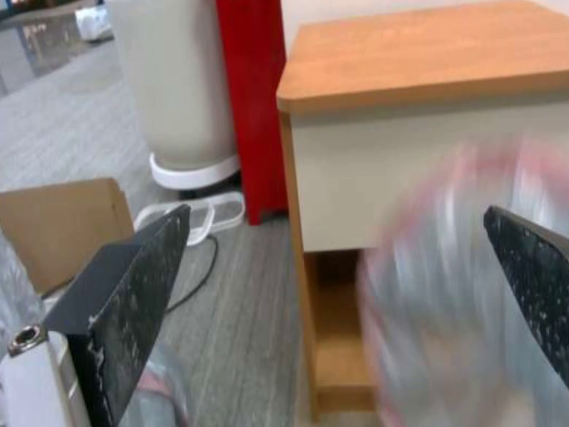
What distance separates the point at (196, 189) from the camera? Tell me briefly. 116.4cm or so.
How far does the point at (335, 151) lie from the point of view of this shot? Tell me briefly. Looks like 40.6cm.
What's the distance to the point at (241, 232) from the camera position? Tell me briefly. Around 103.3cm.
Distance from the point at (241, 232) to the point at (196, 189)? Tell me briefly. roughly 23.0cm
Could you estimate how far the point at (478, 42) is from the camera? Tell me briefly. It's roughly 42.9cm from the lens.
